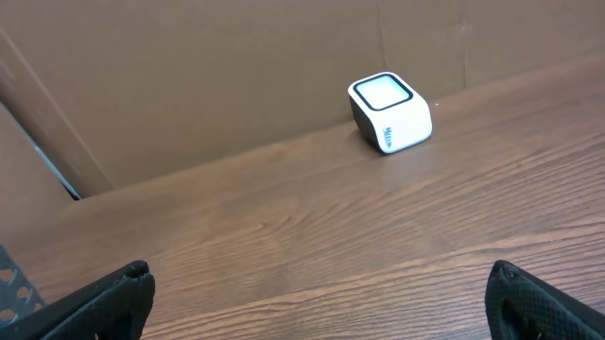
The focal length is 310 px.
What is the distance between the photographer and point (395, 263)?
0.974 ft

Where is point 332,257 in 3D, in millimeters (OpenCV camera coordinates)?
(31, 92, 327)

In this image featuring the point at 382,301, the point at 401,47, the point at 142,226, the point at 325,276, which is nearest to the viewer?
the point at 382,301

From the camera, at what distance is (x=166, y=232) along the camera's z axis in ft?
1.510

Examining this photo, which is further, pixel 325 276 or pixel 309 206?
pixel 309 206

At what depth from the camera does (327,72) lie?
0.579 metres

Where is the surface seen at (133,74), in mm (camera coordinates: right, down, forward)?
(-320, -183, 574)

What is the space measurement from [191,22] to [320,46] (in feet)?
0.757

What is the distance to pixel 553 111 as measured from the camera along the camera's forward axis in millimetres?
438

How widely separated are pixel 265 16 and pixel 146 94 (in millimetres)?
273

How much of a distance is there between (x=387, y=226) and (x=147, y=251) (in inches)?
13.01

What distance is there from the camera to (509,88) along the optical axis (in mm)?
540

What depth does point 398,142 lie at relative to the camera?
0.460 meters

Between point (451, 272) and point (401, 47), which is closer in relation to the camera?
point (451, 272)

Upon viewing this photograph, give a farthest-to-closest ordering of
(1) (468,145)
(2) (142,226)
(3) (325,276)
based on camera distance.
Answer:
(2) (142,226)
(1) (468,145)
(3) (325,276)

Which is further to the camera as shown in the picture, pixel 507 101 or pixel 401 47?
pixel 401 47

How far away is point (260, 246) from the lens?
373 millimetres

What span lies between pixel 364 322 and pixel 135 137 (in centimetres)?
58.5

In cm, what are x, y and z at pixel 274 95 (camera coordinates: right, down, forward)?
(-5.6, -14.7, 60.0)

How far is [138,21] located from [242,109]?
23.1 centimetres

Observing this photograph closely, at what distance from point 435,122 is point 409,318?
35.9 cm

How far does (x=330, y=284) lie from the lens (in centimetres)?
29.8

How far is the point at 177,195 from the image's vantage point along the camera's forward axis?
1.826 ft
